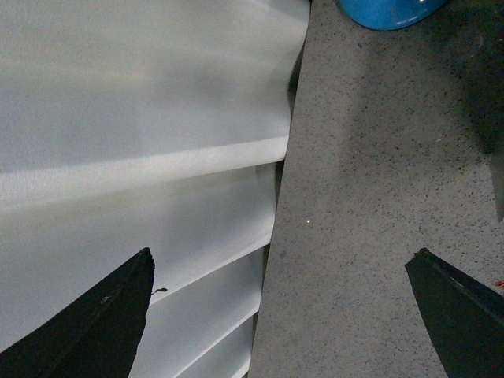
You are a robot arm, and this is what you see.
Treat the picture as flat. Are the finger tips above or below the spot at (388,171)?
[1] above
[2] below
[2]
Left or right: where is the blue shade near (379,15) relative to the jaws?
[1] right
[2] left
[1]
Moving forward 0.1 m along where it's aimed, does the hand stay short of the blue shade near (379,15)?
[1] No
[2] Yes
[2]
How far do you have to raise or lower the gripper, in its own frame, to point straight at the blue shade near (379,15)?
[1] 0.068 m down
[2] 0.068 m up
[2]
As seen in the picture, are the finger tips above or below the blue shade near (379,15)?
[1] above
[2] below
[2]
